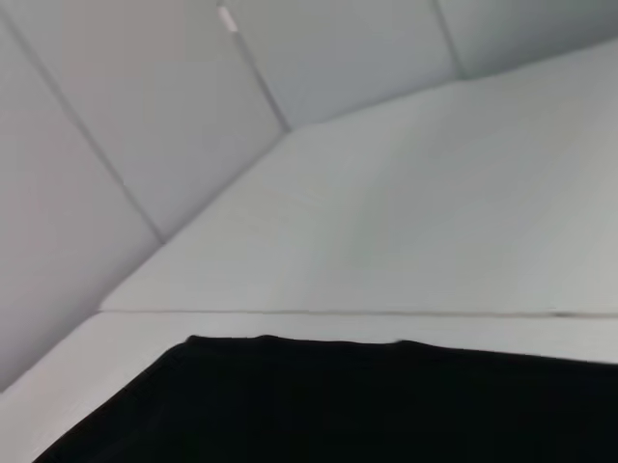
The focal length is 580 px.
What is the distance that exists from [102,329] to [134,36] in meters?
0.50

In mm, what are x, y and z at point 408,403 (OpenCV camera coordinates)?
(66, 120, 414)

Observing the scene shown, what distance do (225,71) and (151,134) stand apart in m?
0.21

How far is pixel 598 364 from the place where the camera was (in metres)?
0.37

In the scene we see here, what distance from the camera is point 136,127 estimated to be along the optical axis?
0.99 metres

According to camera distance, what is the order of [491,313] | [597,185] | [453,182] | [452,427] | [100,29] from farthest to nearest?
[100,29] > [453,182] > [597,185] > [491,313] > [452,427]

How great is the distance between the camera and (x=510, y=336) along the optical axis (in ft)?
1.41

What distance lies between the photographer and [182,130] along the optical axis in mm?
1059

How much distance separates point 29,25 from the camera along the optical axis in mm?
873

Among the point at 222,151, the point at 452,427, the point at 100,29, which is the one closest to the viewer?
the point at 452,427

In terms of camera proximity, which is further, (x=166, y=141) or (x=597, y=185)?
(x=166, y=141)

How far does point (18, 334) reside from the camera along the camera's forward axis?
861 millimetres

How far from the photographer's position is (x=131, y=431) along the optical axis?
537 mm

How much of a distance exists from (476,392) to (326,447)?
11.1cm

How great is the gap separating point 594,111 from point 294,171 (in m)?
0.48

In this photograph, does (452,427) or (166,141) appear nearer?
(452,427)

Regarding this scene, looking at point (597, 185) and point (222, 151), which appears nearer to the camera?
point (597, 185)

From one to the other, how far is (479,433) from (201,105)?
2.839ft

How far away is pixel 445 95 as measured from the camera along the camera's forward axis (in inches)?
37.83

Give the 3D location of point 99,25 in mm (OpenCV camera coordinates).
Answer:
(-345, -335, 950)

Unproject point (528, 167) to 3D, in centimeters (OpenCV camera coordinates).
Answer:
(23.0, -7.1, 63.3)

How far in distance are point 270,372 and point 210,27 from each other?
2.587 feet

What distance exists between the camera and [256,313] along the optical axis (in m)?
0.64
